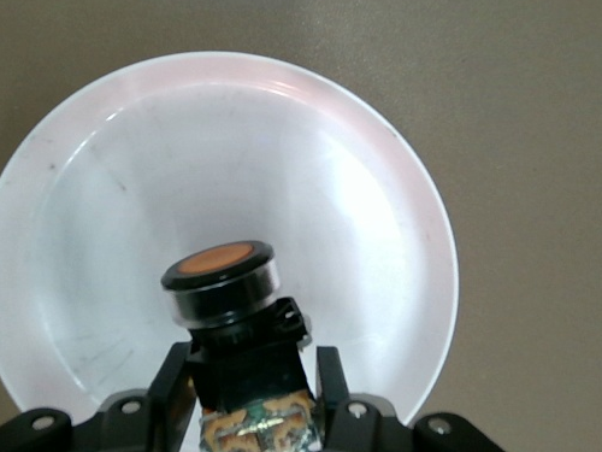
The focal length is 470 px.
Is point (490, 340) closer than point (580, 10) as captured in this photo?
No

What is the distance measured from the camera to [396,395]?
20.0 cm

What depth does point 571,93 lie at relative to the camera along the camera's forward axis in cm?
18.7

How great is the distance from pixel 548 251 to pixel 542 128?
5.3cm

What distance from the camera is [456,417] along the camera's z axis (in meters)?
0.11

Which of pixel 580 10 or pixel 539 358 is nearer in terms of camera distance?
pixel 580 10

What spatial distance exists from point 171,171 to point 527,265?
0.15 metres

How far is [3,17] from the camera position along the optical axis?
170mm

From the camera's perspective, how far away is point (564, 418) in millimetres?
220

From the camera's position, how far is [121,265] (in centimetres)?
19.1

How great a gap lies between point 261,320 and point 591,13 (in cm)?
17.3

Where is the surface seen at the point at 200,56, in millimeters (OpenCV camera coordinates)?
(-36, -61, 162)

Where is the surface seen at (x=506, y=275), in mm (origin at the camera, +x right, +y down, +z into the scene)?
(88, 21, 203)

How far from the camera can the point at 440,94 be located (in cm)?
18.5

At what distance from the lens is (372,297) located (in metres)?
0.20

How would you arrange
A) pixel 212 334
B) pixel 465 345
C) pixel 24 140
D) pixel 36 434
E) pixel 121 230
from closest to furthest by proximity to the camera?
pixel 36 434 < pixel 212 334 < pixel 24 140 < pixel 121 230 < pixel 465 345

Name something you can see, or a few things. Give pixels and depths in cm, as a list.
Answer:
- round pink plate (71,226): 18.5 cm
- tiny black-bodied orange-capped switch (224,289): 13.3 cm

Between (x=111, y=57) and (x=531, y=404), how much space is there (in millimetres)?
235
